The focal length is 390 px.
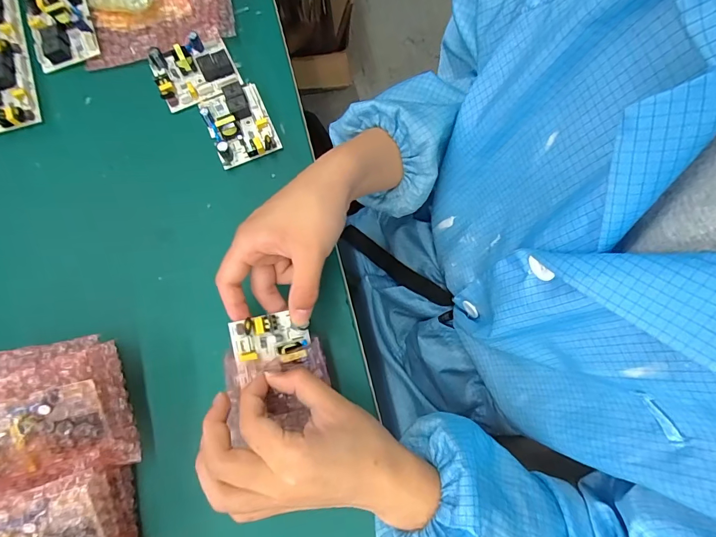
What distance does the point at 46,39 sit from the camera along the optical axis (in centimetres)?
40.2

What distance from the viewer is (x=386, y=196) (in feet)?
1.206

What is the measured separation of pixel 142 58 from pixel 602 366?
1.674ft

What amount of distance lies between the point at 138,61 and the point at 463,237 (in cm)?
38.6

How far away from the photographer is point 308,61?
1.094 m

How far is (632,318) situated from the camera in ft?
0.628

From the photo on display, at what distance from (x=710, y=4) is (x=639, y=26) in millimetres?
40

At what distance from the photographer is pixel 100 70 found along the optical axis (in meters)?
0.416

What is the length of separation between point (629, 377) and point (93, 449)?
14.98 inches

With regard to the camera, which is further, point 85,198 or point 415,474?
point 85,198

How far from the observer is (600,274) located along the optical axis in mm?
201

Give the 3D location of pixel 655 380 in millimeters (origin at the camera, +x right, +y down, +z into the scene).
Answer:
(173, 65, 228)

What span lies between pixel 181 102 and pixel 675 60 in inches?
15.98

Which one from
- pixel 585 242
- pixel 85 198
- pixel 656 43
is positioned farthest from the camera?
pixel 85 198

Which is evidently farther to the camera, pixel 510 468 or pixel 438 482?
pixel 510 468

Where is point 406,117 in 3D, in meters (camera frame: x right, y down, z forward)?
(0.037, -0.114, 0.296)

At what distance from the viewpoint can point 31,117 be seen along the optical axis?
0.398 meters

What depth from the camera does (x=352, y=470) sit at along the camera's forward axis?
25.3 centimetres

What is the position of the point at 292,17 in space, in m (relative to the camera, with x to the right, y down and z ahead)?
(-0.176, -0.679, 1.057)

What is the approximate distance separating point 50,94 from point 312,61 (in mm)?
819

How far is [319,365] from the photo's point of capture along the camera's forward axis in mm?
315

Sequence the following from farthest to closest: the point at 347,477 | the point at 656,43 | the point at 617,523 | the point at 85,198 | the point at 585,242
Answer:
the point at 85,198 → the point at 617,523 → the point at 347,477 → the point at 585,242 → the point at 656,43

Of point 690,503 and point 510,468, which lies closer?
point 690,503
